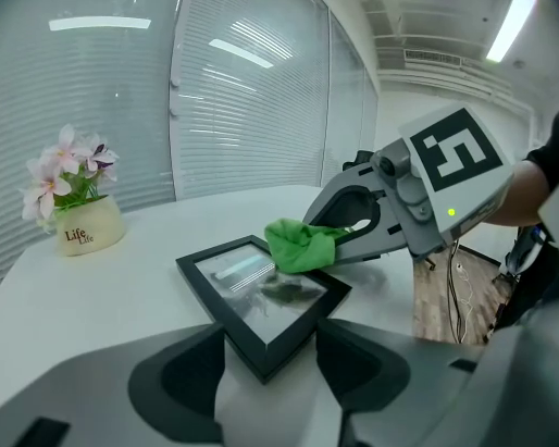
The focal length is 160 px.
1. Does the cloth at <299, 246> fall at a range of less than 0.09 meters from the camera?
nope
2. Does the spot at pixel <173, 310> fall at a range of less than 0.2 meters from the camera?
yep
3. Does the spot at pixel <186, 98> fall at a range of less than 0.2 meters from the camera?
nope
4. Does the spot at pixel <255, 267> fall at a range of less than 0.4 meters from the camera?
yep
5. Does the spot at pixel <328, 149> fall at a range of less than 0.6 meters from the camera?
nope
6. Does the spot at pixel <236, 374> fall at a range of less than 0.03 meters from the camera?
nope
